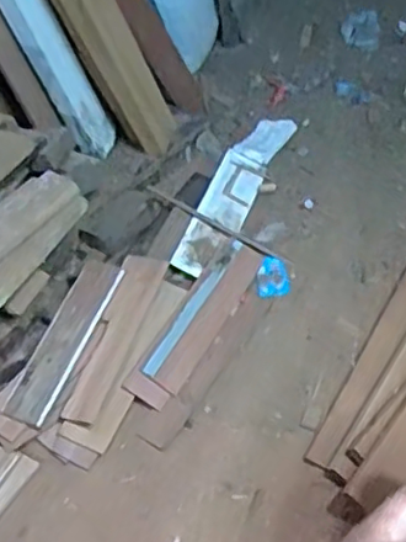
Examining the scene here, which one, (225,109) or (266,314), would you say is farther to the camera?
(225,109)

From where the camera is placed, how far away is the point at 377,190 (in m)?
2.052

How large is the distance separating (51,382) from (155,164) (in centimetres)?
70.6

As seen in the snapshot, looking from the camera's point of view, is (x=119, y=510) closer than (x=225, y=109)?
Yes

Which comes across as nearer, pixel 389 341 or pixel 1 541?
pixel 1 541

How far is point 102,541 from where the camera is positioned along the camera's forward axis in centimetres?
148.6

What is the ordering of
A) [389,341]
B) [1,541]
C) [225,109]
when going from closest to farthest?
[1,541] < [389,341] < [225,109]

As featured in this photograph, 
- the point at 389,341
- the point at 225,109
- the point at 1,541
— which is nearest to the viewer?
the point at 1,541

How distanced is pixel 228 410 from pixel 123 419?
0.780ft

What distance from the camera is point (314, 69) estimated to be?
2496mm

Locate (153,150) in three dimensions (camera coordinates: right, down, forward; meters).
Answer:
(-0.134, -0.321, 2.053)

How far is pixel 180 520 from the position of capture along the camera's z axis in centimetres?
147.8

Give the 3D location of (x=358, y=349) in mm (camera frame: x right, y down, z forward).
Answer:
(371, 188, 1704)

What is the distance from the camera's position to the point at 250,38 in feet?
8.362

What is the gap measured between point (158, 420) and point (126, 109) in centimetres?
87.8

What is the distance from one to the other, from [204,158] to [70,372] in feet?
2.656

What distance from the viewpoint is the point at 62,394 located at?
5.393 feet

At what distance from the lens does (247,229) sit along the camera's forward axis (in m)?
2.011

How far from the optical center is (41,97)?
1951 millimetres

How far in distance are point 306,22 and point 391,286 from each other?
1.243 m

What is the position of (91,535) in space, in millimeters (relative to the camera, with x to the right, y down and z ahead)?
(-235, 558, 1494)

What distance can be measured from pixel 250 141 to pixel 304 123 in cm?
19.1

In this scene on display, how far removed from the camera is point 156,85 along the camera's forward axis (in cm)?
210.6
